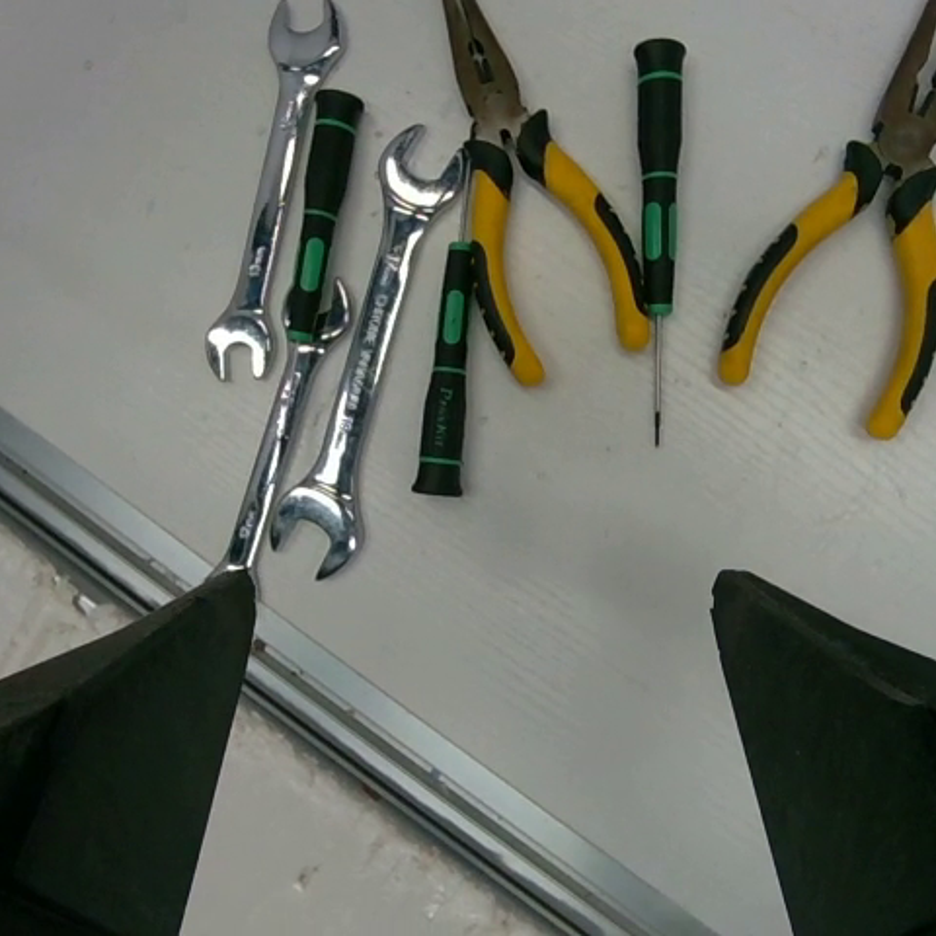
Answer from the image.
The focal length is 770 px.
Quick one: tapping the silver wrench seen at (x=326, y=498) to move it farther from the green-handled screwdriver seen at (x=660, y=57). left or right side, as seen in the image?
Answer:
right
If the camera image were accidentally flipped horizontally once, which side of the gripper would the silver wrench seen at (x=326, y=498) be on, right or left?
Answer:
right
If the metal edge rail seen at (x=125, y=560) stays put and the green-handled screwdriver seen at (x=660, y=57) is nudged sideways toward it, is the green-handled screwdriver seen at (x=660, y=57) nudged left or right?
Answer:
left
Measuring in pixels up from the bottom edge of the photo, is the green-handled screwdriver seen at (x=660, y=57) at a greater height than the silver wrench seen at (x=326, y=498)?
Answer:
yes
